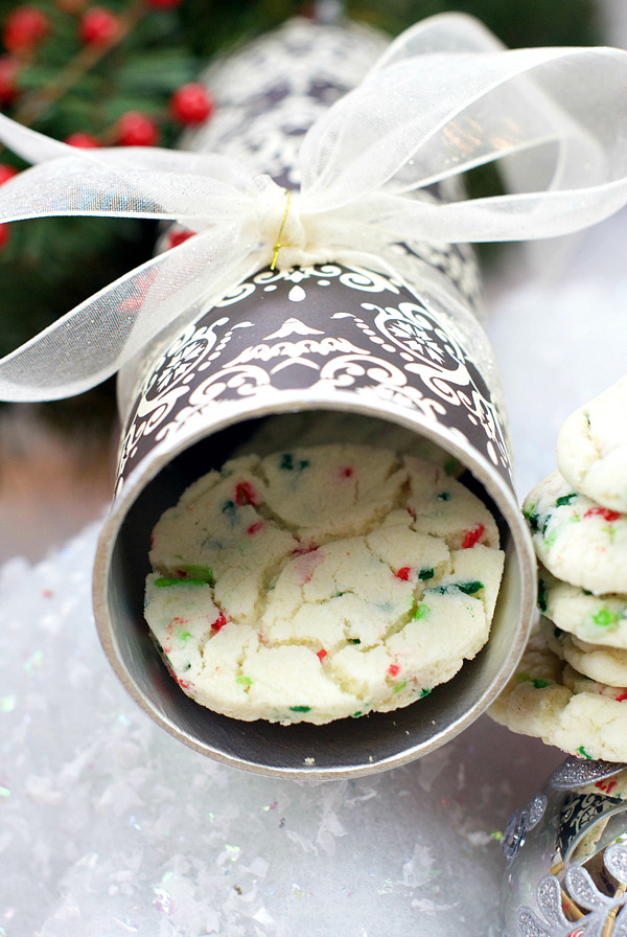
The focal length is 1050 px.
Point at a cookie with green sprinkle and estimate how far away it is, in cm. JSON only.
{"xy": [321, 583], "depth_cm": 19.3}
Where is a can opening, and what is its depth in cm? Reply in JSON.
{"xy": [299, 736], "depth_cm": 19.3}
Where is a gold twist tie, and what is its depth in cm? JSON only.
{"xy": [280, 232], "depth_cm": 19.9}
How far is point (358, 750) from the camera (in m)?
0.19
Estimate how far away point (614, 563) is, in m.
0.17
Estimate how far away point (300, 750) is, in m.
0.19
